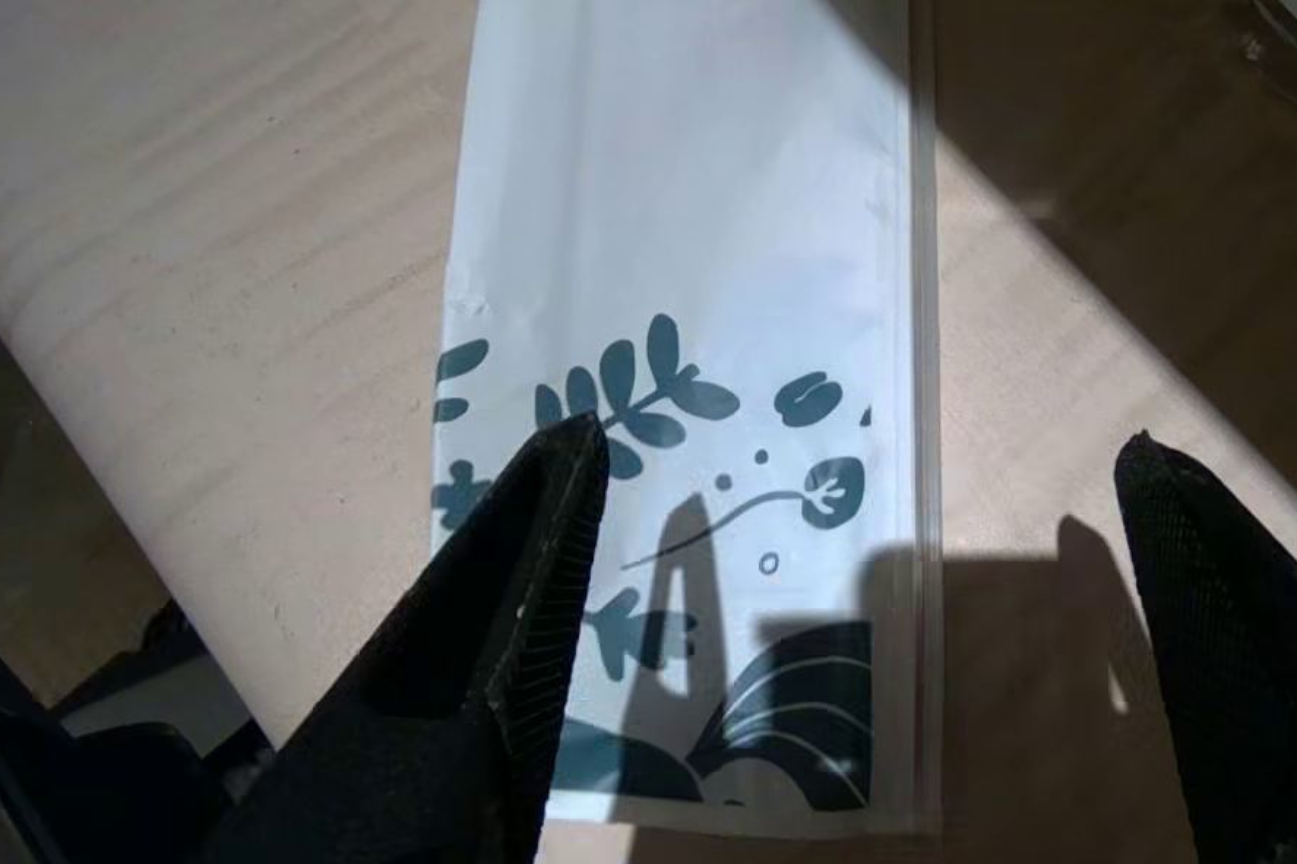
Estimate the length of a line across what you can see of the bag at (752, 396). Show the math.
True size ~ 10.9 cm
Opposite edges: (435, 396), (938, 396)
Size in the image = 938 - 435 = 503 px
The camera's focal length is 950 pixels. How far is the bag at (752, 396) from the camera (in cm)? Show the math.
Distance from the camera = focal length * true size / size in the image = 950 * 10.9 / 503 = 20.6 cm
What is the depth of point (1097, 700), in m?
0.17
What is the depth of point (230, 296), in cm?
22.0
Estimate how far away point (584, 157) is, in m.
0.21
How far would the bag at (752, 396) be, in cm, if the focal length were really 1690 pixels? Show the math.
Distance from the camera = focal length * true size / size in the image = 1690 * 10.9 / 503 = 36.6 cm
